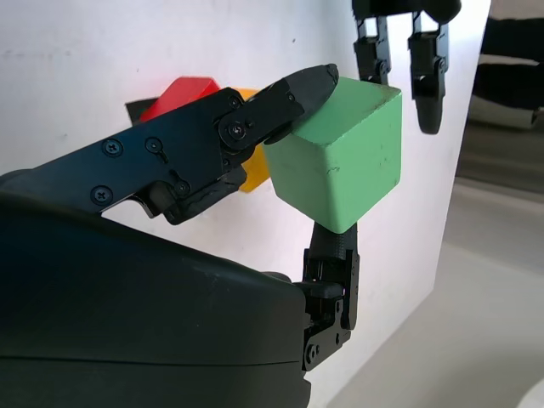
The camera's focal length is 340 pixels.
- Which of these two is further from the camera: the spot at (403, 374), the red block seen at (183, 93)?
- The spot at (403, 374).
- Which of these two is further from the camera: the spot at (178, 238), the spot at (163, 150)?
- The spot at (178, 238).
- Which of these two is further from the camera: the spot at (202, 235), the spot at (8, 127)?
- The spot at (202, 235).
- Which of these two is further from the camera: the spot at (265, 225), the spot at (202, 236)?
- The spot at (265, 225).
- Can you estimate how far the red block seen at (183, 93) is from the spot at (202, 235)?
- About 5.1 inches.
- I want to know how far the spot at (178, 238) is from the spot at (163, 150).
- About 8.8 inches.
